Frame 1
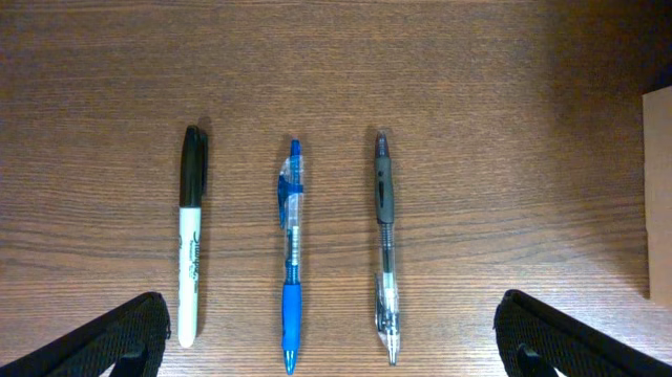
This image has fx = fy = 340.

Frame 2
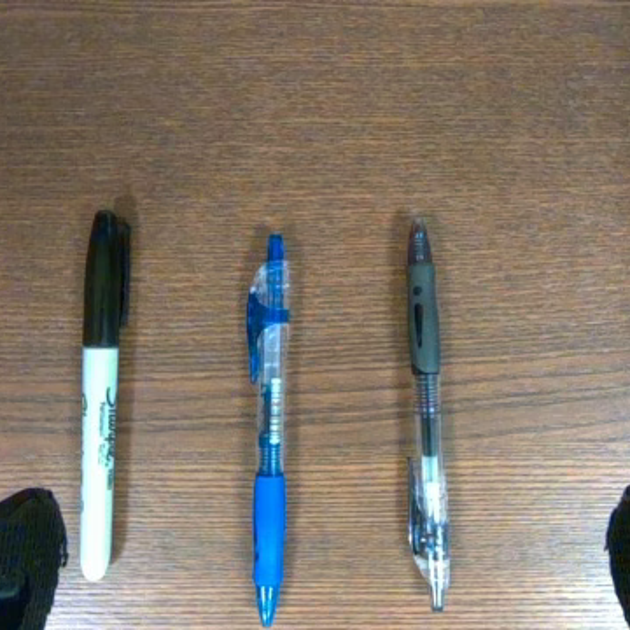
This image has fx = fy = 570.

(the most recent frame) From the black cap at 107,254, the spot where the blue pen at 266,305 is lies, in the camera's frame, 0.06 m right, 0.02 m down and 0.00 m forward.
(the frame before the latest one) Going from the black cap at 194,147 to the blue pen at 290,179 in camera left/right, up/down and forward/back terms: 0.06 m right, 0.02 m down and 0.00 m forward.
